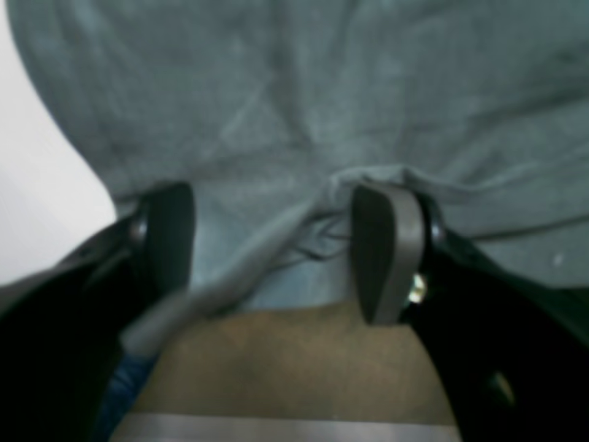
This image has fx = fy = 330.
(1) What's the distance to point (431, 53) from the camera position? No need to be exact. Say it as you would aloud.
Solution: four inches
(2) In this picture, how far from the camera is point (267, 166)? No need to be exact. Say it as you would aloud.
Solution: four inches
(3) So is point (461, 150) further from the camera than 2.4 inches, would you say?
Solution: yes
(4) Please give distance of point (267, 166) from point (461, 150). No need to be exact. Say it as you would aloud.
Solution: two inches
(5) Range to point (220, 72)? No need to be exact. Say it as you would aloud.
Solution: four inches
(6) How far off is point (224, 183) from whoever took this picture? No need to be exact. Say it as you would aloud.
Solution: four inches
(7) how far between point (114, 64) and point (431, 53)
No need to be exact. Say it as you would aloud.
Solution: three inches
